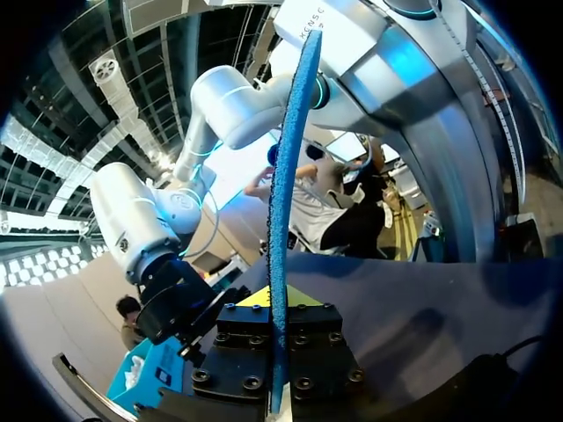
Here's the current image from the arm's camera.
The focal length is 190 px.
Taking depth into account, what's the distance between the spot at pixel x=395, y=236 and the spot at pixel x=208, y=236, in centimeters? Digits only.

206.2

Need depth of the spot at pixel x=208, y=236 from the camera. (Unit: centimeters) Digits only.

215.9

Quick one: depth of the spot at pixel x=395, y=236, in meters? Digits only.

1.495

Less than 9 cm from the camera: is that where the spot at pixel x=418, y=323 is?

no

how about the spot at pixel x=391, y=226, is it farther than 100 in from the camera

no

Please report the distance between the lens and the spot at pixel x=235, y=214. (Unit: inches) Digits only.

86.9

